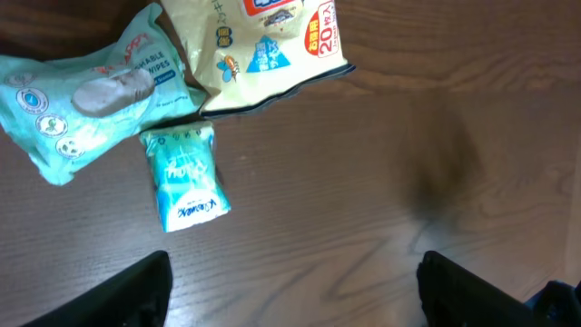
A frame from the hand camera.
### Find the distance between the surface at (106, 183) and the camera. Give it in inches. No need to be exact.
approximately 8 in

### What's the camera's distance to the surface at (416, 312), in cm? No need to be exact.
approximately 43 cm

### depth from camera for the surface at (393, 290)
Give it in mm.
approximately 397 mm

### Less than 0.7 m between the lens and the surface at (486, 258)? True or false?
true

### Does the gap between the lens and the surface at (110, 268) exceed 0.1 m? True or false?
true

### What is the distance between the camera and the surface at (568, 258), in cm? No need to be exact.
approximately 74 cm

